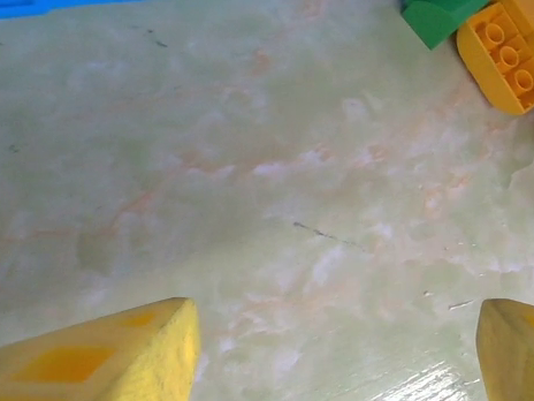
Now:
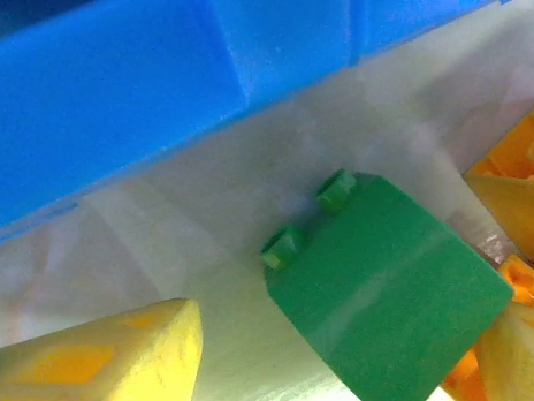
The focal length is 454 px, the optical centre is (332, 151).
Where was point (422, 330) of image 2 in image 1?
[462, 3]
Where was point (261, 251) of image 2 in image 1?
[402, 0]
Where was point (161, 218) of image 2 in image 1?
out of view
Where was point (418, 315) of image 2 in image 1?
out of view
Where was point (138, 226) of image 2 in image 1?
out of view
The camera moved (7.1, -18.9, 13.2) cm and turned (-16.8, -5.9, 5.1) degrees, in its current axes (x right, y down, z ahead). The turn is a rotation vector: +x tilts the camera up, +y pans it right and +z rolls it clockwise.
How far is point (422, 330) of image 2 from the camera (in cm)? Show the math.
Match in image 1: (462, 3)
Lens distortion: small
Corrected for the turn = (462, 3) rotated by (16.8, 5.9, -5.1) degrees = (518, -192)
Disparity in y = -192 - 330 = -522 px
Pixels from centre = -192 - 151 = -343 px
Depth = (focal length * move down - pixels from centre * move ahead) / disparity = (454 * (-18.9) - (-343) * 13.2) / (-522) = (-8580.6 - (-4527.6)) / (-522) = -4053 / (-522) = 7.8 cm
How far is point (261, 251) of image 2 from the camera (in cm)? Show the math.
Match in image 1: (402, 0)
Lens distortion: small
Corrected for the turn = (402, 0) rotated by (16.8, 5.9, -5.1) degrees = (444, -185)
Disparity in y = -185 - 251 = -436 px
Pixels from centre = -185 - 151 = -336 px
Depth = (focal length * move down - pixels from centre * move ahead) / disparity = (454 * (-18.9) - (-336) * 13.2) / (-436) = (-8580.6 - (-4435.2)) / (-436) = -4145.4 / (-436) = 9.5 cm
